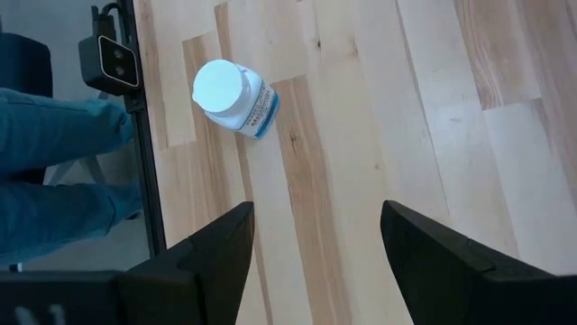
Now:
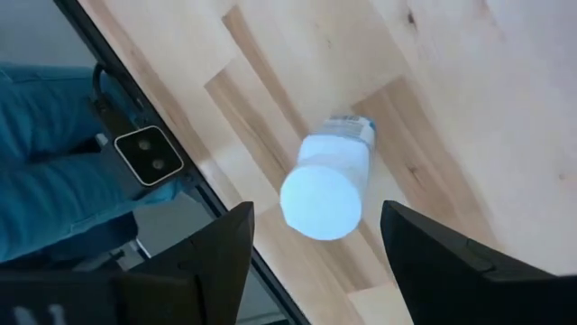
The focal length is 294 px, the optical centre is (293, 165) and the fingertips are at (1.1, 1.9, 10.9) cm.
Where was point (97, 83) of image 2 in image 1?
[108, 8]
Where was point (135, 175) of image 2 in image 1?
[100, 64]
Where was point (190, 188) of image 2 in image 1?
[131, 111]
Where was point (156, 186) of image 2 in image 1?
[111, 84]
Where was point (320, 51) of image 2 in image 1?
[264, 45]
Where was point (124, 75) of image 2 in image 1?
[130, 16]
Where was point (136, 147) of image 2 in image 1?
[112, 51]
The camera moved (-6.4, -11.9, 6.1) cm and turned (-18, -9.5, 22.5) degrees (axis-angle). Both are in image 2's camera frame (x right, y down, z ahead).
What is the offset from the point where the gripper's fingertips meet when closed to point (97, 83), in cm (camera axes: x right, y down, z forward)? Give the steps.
In image 1: (108, 8)
Lens distortion: small
With the camera's turn undone = (108, 8) rotated by (18, 9.5, -22.5) degrees = (76, -18)
Shift in y = -18 - 83 = -101 px
Pixels from centre = -18 - 165 = -183 px
Depth = (focal length * move down - pixels from centre * move ahead) / shift = (294 * (-11.9) - (-183) * 6.1) / (-101) = (-3498.6 - (-1116.3)) / (-101) = -2382.3 / (-101) = 23.6 cm
Right of the camera ≈ -15.9 cm
Down from the camera ≈ -6.7 cm
Offset = (right, down, depth) - fingertips = (-15.9, -6.7, 23.6) - (1.1, 1.9, 10.9) = (-17.0, -8.6, 12.7) cm
Is that point where the fingertips would close? no
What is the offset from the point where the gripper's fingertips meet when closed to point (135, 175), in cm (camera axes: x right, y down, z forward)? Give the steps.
In image 1: (100, 64)
Lens distortion: small
With the camera's turn undone = (100, 64) rotated by (18, 9.5, -22.5) degrees = (104, 45)
Shift in y = 45 - 175 = -130 px
Pixels from centre = 45 - 165 = -120 px
Depth = (focal length * move down - pixels from centre * move ahead) / shift = (294 * (-11.9) - (-120) * 6.1) / (-130) = (-3498.6 - (-732)) / (-130) = -2766.6 / (-130) = 21.3 cm
Right of the camera = (x - centre x) * depth / focal length = (135 - 293) * 21.3 / 294 = -11.4 cm
Down from the camera = (y - centre y) * depth / focal length = (175 - 165) * 21.3 / 294 = 0.7 cm
Offset = (right, down, depth) - fingertips = (-11.4, 0.7, 21.3) - (1.1, 1.9, 10.9) = (-12.5, -1.2, 10.4) cm
Is that point where the fingertips would close? no
